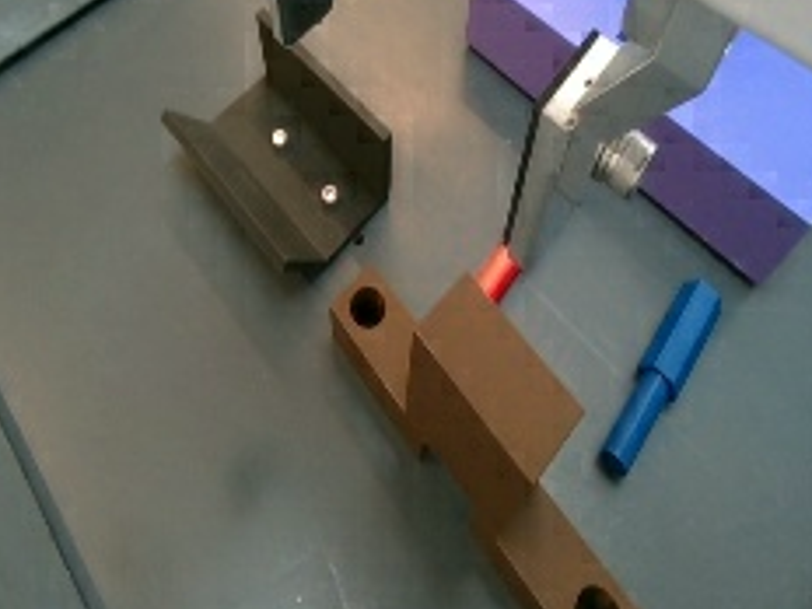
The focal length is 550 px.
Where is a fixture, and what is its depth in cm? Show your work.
Position in the image: (281, 159)
Edge pixels: (234, 103), (362, 227)
Size in the image = √((362 - 234)² + (227 - 103)²) = 178 px
True size ≈ 12.0 cm
Depth = focal length · true size / size in the image = 550 · 12.0 / 178 = 37.1 cm
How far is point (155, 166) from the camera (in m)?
0.37
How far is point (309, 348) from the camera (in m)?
0.32
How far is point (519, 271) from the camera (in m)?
0.33
